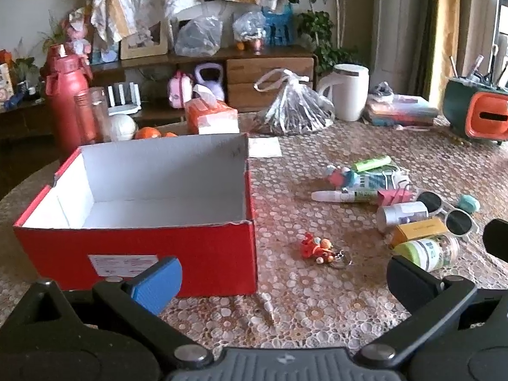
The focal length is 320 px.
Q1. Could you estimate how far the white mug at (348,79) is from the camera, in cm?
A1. I'd estimate 74.8 cm.

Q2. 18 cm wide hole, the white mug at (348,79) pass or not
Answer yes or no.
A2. yes

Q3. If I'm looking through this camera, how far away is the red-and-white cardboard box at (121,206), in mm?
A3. 475 mm or so.

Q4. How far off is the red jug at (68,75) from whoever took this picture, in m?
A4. It's about 0.485 m away.

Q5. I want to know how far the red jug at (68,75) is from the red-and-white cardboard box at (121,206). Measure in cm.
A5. About 28.2 cm.

